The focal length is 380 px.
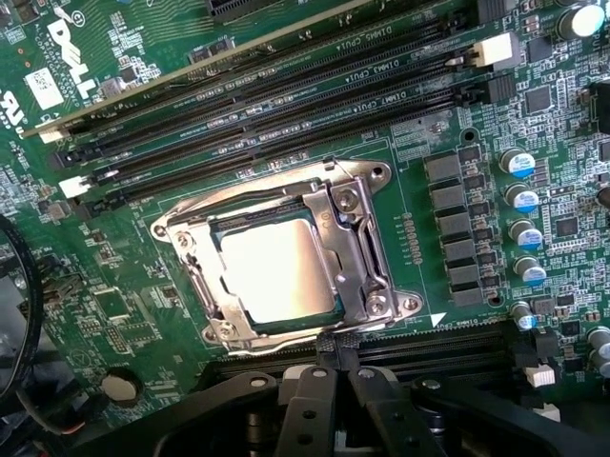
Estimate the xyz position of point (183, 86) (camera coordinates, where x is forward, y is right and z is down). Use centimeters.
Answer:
(13.2, -4.3, -5.2)

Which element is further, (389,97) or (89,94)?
(89,94)

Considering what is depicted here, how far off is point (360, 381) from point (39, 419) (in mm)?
178

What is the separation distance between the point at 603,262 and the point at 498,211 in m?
0.044

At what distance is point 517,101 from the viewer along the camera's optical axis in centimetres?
12.0

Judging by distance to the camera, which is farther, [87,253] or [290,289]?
[87,253]

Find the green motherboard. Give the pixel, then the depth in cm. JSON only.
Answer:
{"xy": [123, 313], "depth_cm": 18.7}

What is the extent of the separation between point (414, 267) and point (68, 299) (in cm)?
17.1

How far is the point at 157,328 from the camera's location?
18.7 centimetres

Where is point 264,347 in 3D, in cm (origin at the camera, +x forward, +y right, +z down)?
(17.7, -1.9, 5.5)

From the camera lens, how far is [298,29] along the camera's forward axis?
9.6cm

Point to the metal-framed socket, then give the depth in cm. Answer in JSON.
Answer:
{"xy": [357, 238], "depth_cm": 14.3}

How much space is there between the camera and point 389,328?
0.163 metres

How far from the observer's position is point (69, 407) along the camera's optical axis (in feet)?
0.668

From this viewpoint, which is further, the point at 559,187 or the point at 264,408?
the point at 559,187

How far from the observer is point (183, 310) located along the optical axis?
180 millimetres

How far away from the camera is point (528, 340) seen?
0.151m

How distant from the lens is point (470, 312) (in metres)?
0.153

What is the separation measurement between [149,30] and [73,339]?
0.535 ft
